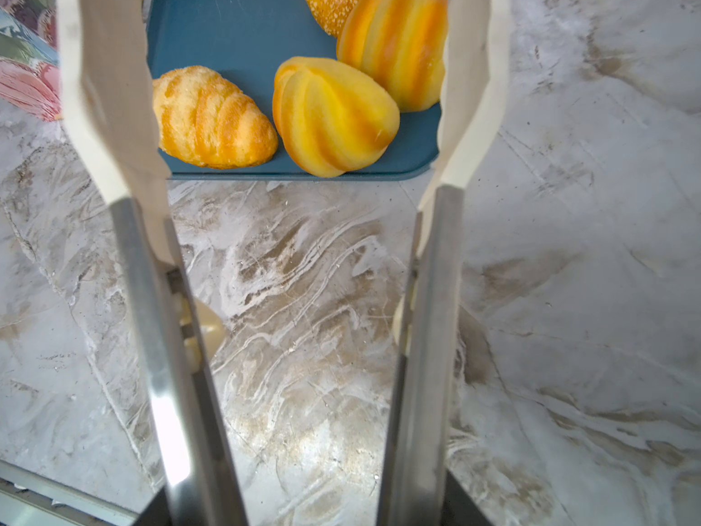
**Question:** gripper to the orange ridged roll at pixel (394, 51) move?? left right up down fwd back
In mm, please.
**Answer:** That's 51 mm to the right, 111 mm up and 148 mm forward.

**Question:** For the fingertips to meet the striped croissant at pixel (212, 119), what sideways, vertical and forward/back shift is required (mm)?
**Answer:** Head 66 mm to the left, 76 mm up and 174 mm forward.

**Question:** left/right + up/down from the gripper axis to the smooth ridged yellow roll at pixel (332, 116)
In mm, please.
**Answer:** To center the smooth ridged yellow roll at pixel (332, 116) on the tool axis, the gripper moves 14 mm to the right and 80 mm up.

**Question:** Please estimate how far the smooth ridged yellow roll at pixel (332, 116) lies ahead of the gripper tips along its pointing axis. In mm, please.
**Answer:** 116 mm.

